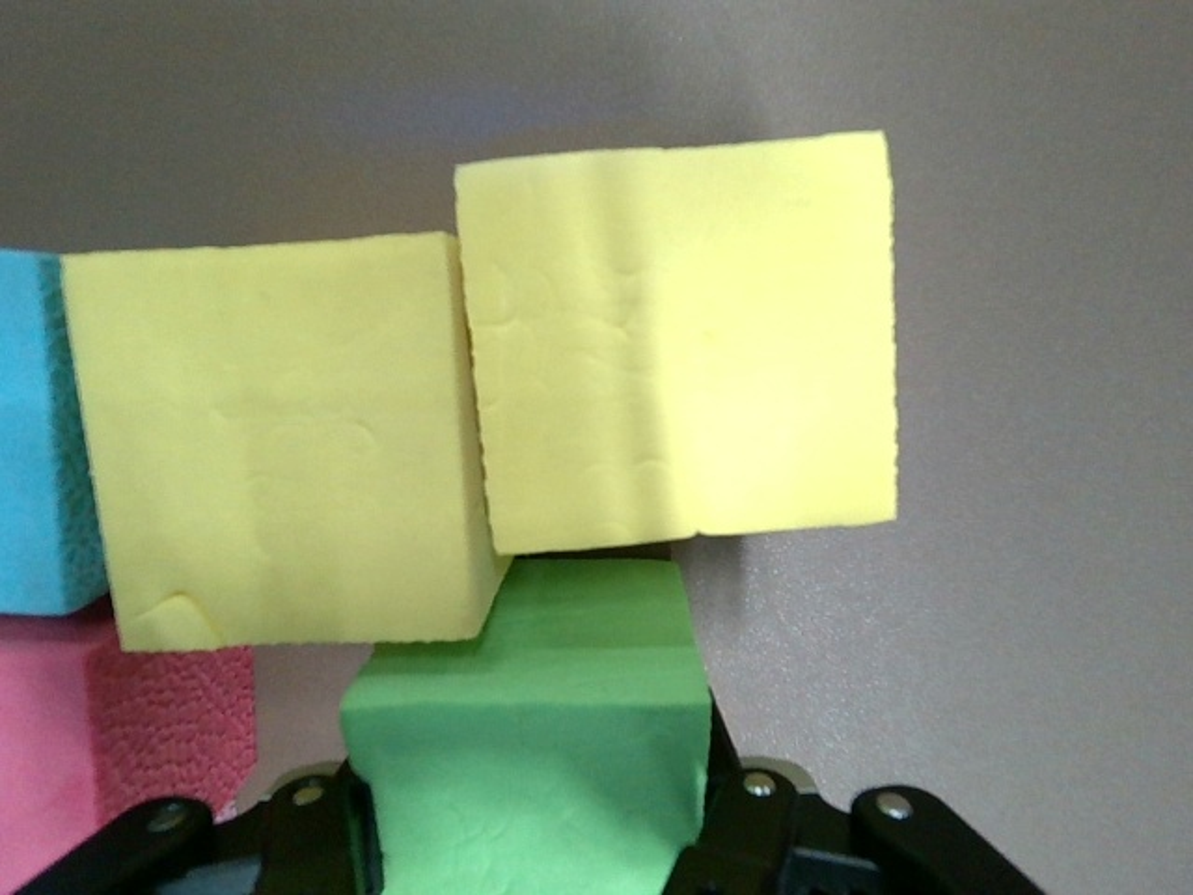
To set a cup at the far right of the pair in the image, next to which object should it go, the yellow block seen at (280, 409) or the green block seen at (532, 756)?
the green block
In image pixel coordinates, with x growing rightward, does the yellow block seen at (280, 409) have a smaller x value than the green block seen at (532, 756)?
yes
